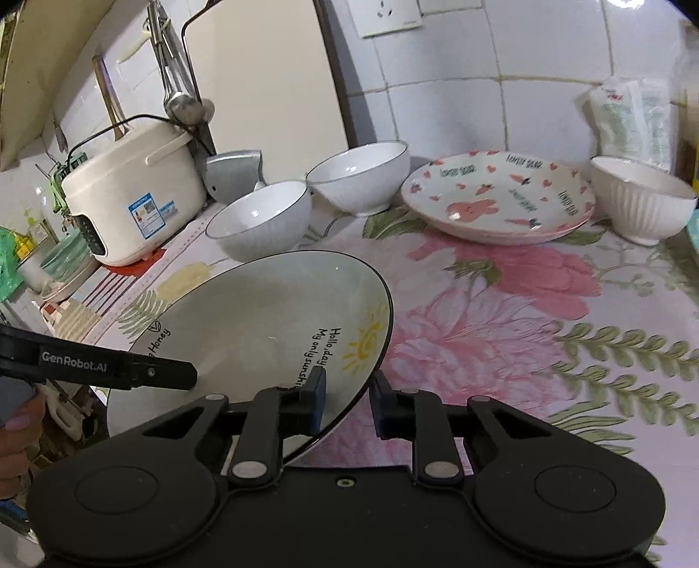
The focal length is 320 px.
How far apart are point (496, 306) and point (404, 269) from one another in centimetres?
8.9

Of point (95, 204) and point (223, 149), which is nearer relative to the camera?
point (95, 204)

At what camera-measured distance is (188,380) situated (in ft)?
0.60

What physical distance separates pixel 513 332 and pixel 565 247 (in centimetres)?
11.9

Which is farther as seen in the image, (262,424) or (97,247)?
(97,247)

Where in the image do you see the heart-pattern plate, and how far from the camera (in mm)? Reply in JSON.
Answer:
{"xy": [498, 197], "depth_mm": 329}

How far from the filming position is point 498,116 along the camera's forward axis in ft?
1.03

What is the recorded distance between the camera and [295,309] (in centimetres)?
21.3

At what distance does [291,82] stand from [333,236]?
222mm

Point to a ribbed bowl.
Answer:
[642, 197]

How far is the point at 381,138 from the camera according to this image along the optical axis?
16.04 inches

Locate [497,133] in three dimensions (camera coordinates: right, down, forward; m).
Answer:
(0.191, -0.206, 0.329)

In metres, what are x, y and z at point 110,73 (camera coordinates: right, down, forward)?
(-0.525, -0.516, 0.454)

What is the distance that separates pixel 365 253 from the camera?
0.31 metres

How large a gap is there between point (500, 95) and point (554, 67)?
8.2cm

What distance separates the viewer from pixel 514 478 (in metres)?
0.05

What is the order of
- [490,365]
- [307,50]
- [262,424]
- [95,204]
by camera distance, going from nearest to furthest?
[262,424], [490,365], [307,50], [95,204]

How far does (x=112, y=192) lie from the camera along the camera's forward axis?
38.4cm

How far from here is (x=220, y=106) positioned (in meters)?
0.42
